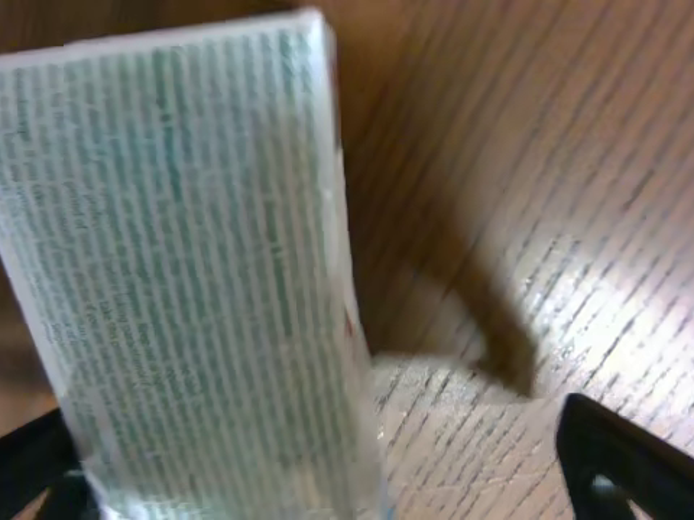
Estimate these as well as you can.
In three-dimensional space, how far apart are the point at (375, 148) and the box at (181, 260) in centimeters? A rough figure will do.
4

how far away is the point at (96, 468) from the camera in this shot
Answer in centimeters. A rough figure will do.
8

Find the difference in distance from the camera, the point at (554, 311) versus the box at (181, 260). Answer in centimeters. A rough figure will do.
3

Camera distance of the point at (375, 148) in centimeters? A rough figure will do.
9

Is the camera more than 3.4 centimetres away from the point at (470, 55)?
yes

